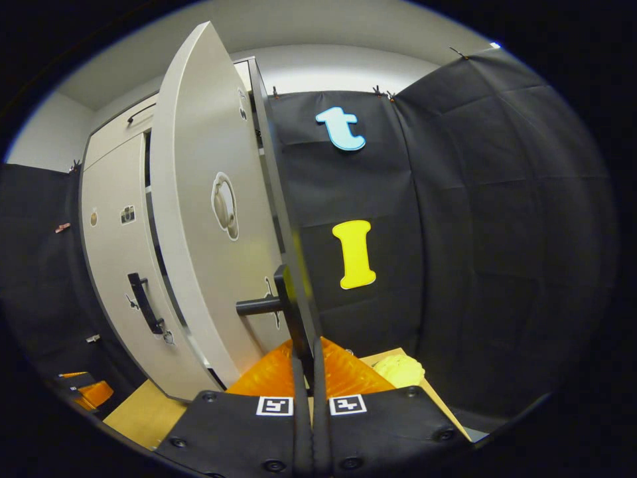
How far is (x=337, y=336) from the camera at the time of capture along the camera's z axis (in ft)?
2.70

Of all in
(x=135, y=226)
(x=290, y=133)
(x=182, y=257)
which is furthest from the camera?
(x=290, y=133)

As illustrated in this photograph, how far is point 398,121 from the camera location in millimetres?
879

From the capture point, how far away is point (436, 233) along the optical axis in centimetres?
79.2

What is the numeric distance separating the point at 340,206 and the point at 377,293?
0.43 m

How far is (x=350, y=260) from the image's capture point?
2.691 feet

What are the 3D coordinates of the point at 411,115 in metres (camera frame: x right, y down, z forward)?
(0.454, -0.668, 0.789)

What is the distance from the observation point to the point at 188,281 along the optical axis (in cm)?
7.4

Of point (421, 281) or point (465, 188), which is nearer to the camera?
point (465, 188)

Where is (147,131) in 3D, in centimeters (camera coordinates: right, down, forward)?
(-32.1, -23.9, 25.6)

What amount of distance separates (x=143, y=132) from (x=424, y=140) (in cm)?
98.2

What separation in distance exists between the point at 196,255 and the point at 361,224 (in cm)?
78.3

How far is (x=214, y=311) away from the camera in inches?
3.20

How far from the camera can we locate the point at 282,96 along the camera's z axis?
792 mm

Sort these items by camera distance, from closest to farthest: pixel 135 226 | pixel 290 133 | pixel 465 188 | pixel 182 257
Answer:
pixel 182 257, pixel 135 226, pixel 465 188, pixel 290 133

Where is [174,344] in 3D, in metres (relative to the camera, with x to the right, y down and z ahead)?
(-0.268, 0.226, 0.287)

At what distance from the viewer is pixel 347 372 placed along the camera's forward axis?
88mm

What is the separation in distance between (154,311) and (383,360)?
2.113 ft

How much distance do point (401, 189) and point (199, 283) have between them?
0.92m

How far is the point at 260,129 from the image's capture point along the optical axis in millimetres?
256

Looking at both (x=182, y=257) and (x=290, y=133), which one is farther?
(x=290, y=133)

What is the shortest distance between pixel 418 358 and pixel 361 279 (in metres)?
0.65
